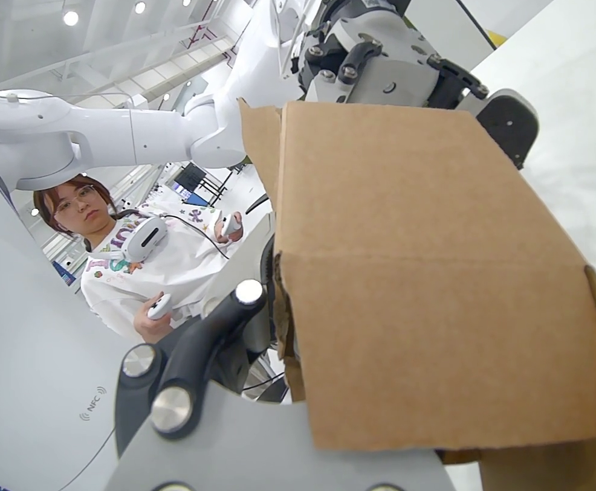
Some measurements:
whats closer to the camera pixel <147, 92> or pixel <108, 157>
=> pixel <108, 157>
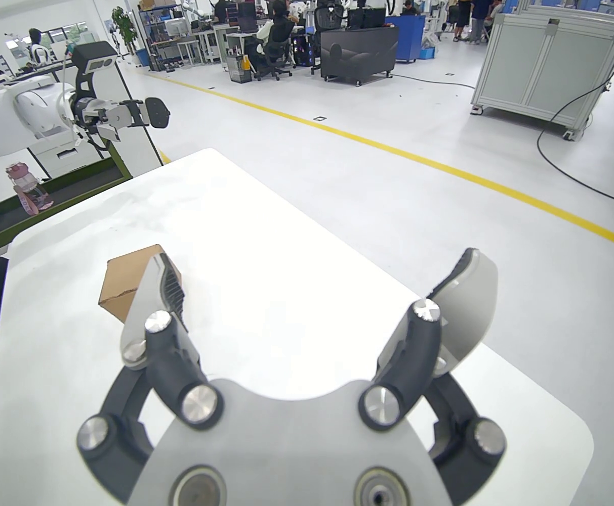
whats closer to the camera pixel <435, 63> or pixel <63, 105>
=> pixel <63, 105>
